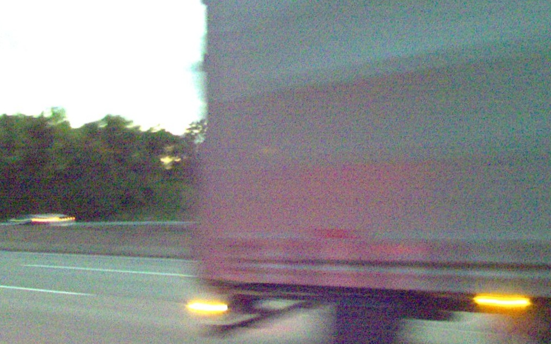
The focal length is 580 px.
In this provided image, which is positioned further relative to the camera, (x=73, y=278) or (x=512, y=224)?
(x=73, y=278)

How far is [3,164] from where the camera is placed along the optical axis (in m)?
67.0

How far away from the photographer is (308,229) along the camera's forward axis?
464 centimetres

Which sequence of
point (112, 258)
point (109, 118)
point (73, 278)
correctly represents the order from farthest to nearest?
point (109, 118) → point (112, 258) → point (73, 278)

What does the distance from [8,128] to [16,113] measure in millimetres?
2057

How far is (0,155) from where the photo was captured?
68.5m

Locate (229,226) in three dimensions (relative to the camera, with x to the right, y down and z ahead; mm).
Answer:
(-401, 459, 4977)

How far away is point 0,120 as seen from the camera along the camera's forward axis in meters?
70.9

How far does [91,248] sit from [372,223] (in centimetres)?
1751

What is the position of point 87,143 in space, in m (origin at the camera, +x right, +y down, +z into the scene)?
(-24.06, -3.57, 72.57)

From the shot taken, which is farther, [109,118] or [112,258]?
[109,118]

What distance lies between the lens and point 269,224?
482 cm

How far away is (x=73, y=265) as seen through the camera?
15881mm

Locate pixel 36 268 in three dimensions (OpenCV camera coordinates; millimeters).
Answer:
(-6535, 2541, 15251)

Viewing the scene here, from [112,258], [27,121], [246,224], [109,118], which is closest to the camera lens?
[246,224]

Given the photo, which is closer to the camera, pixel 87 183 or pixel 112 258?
pixel 112 258

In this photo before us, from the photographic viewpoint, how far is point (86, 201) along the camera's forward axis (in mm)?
66919

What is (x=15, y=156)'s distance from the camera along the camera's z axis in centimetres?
6615

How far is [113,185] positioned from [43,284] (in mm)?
58705

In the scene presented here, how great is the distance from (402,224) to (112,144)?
229ft

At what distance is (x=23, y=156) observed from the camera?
219ft

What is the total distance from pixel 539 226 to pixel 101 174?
68.2 m

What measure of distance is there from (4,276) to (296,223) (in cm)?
1092
